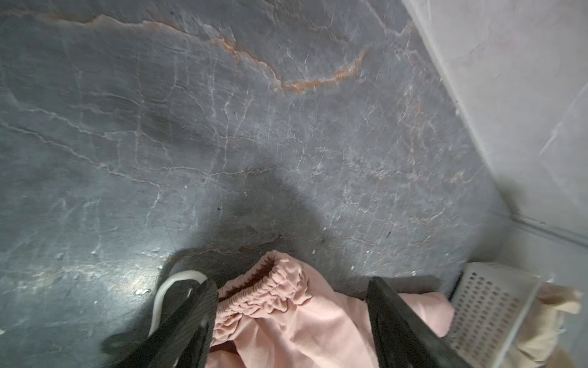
So how far away from us is the wall seen at (509, 95) in this picture?
A. 9 centimetres
B. 6 centimetres
C. 15 centimetres
D. 24 centimetres
=> D. 24 centimetres
distance from camera to the waistband seen at (254, 293)?
A. 14 centimetres
B. 7 centimetres
C. 27 centimetres
D. 3 centimetres
=> A. 14 centimetres
Tell me if pixel (61, 118) is beyond 6.6 centimetres from the camera.
A. Yes
B. No
=> A. Yes
Does pixel (533, 177) fall at a range of less than 80 centimetres from the camera?
A. No
B. Yes
=> B. Yes
